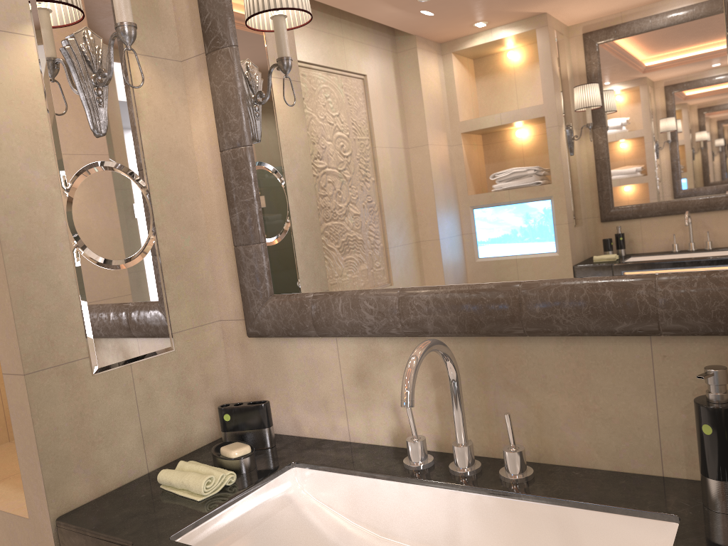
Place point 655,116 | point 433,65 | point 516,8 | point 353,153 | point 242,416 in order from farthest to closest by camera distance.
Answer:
point 242,416 → point 353,153 → point 433,65 → point 516,8 → point 655,116

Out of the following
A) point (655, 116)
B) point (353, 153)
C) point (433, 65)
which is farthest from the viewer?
point (353, 153)

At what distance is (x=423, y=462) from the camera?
121cm

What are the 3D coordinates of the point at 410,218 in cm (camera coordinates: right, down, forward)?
(9, -11, 122)

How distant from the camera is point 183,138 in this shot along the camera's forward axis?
4.99 ft

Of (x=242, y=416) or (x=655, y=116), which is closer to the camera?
(x=655, y=116)

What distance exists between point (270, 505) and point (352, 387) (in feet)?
0.97

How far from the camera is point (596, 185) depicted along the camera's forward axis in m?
1.03

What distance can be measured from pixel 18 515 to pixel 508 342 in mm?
1029

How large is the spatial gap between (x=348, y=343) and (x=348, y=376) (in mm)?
76

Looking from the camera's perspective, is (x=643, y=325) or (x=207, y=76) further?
(x=207, y=76)

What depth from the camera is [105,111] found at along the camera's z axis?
4.36ft

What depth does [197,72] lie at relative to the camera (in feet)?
4.93

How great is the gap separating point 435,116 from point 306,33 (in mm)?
347

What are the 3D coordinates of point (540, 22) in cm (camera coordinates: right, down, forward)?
(29, -41, 104)

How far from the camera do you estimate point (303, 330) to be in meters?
1.39

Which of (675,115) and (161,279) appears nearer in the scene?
(675,115)

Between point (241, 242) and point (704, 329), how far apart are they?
95cm

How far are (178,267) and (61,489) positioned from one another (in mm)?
527

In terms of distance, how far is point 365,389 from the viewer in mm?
1365

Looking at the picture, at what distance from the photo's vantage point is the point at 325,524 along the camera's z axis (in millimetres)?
1231

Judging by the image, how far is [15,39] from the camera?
3.93ft

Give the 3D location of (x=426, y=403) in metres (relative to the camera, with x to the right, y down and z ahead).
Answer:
(0.13, 0.27, 1.28)
